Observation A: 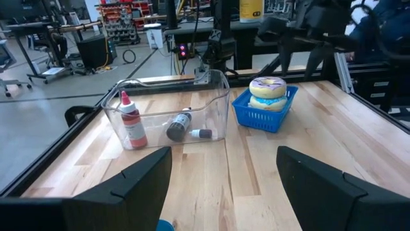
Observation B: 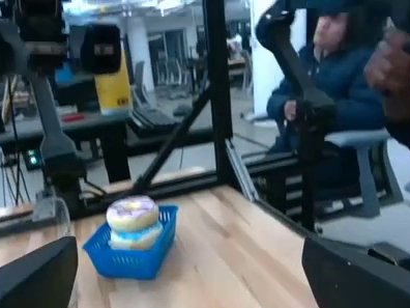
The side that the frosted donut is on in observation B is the left.
